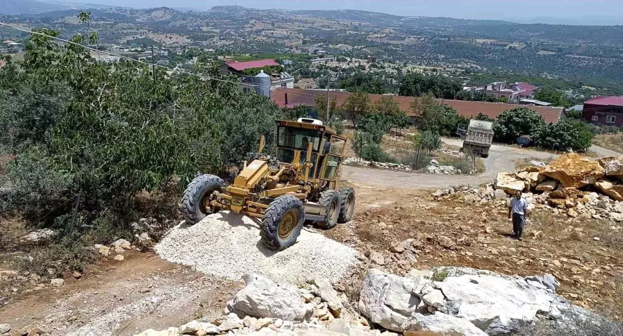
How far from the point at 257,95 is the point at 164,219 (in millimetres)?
8756

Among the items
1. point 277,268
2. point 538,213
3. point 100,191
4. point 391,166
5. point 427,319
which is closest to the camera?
point 427,319

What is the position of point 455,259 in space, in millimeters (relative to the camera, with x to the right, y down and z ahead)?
(2787, 1765, 8750)

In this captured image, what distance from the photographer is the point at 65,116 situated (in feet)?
29.7

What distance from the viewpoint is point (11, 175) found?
815 cm

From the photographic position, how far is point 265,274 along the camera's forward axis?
725cm

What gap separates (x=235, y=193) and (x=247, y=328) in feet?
10.3

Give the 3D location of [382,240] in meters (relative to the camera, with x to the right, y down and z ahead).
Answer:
(1.49, 1.52, 9.53)

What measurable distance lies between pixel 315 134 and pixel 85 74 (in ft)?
15.9

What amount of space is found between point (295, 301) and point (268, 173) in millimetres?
3383

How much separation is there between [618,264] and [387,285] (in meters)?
5.50

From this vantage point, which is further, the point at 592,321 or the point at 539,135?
the point at 539,135

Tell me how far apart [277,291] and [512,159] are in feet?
94.2

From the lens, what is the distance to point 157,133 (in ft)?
29.1

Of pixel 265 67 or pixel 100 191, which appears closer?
pixel 100 191

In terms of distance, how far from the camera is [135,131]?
8672 millimetres

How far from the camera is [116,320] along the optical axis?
5.76 metres

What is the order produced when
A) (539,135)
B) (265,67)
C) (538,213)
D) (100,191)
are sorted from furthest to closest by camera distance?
(265,67) → (539,135) → (538,213) → (100,191)

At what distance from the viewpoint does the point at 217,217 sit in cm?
830

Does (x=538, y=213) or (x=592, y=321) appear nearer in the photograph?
(x=592, y=321)

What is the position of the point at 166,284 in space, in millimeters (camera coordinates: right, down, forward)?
(-2221, 1788, 6902)

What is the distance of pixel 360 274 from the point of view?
767 centimetres

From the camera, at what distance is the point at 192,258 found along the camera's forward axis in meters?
7.76
